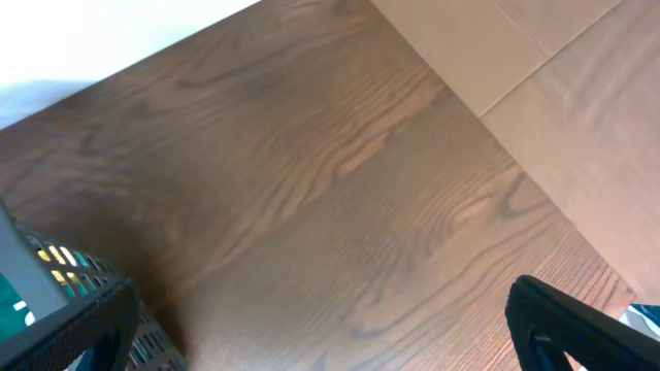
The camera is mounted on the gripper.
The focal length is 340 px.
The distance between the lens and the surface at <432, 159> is 567 millimeters.
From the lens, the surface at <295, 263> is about 489 millimeters away.
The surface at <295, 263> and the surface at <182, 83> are 341 millimeters apart.
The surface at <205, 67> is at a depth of 555 millimeters.
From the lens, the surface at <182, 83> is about 542 millimeters away.
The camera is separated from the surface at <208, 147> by 519 millimeters.
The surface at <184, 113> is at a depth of 528 millimeters.
